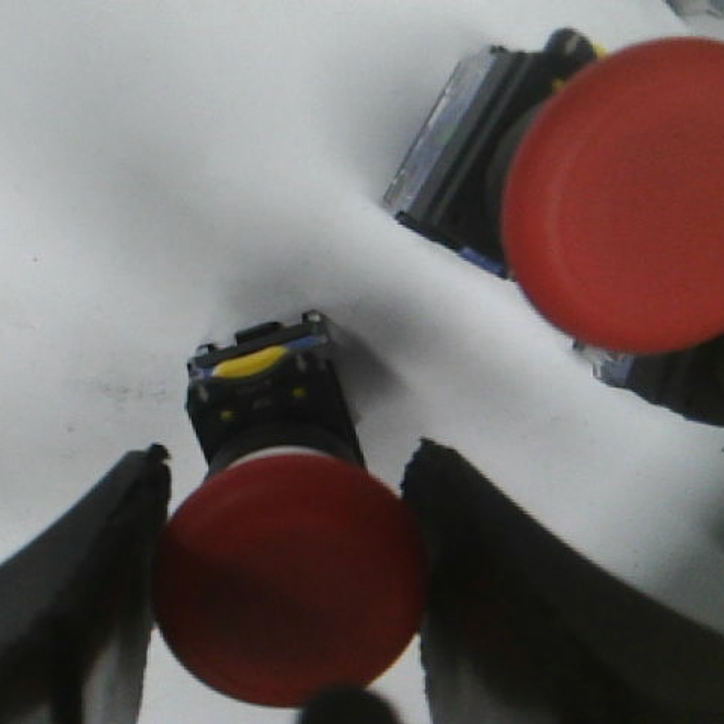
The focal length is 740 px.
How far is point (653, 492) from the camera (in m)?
0.19
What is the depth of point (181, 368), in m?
0.17
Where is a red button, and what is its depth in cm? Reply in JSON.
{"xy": [637, 214], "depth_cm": 9.0}
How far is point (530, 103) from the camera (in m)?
0.12
